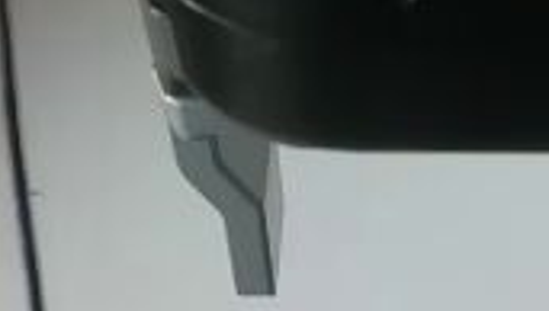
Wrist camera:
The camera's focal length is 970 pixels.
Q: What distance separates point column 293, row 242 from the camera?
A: ~42.4 centimetres
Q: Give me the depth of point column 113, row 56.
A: ~52.7 centimetres
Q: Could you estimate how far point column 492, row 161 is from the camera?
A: ~44.6 centimetres
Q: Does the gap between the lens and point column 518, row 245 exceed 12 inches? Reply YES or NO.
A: YES
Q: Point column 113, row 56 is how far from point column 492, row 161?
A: ~20.8 centimetres
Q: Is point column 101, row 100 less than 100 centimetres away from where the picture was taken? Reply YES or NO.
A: YES
